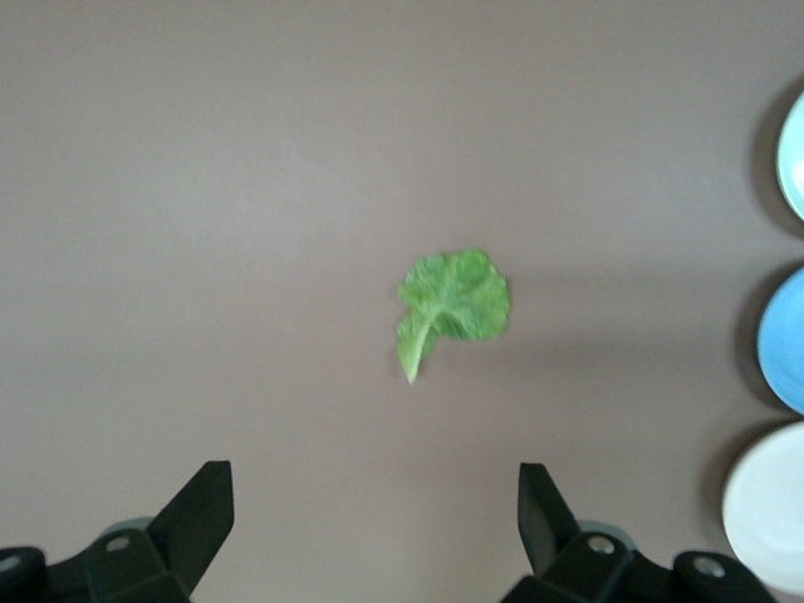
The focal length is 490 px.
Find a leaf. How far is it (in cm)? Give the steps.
Position in the image: (456, 298)
Edges: (397, 331), (498, 275)
Size in pixels = sqrt((498 - 397)^2 + (331 - 275)^2) = 115 px
Actual size ≈ 13.8 cm
Depth = focal length * actual size / size in pixels = 490 * 13.8 / 115 = 58.8 cm
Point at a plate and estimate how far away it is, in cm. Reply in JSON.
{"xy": [763, 496], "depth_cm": 60.2}
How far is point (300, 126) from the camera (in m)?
0.57
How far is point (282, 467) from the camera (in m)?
0.63
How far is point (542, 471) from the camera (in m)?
0.14
